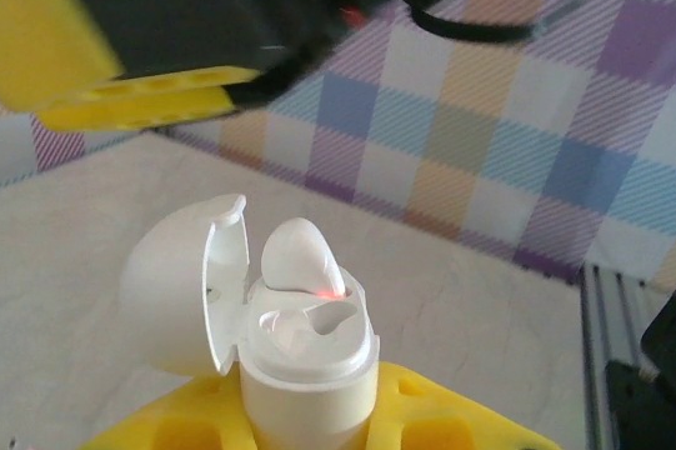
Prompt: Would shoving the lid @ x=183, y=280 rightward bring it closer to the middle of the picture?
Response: yes

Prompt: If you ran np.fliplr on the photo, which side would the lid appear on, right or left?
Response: right

